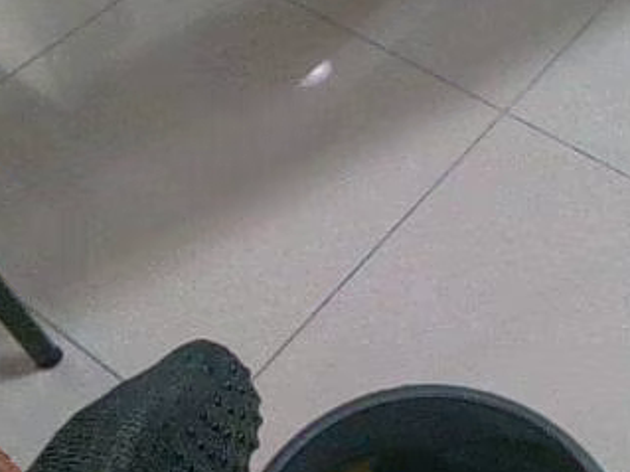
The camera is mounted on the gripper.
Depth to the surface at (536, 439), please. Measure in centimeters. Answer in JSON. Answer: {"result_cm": 50.2}
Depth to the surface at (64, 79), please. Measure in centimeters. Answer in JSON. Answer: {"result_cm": 105.8}
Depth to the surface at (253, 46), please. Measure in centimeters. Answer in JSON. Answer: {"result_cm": 106.3}
